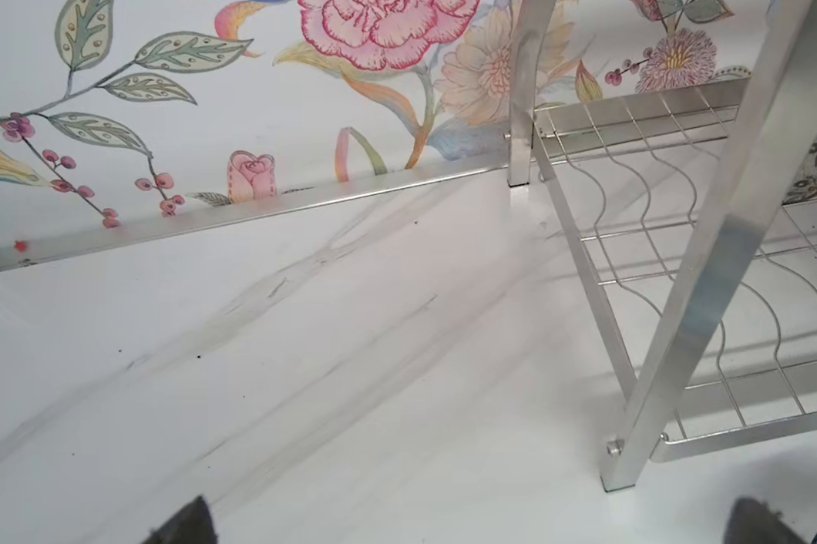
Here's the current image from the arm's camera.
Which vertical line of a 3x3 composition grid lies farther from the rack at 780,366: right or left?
left
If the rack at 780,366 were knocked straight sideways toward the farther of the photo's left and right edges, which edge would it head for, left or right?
left
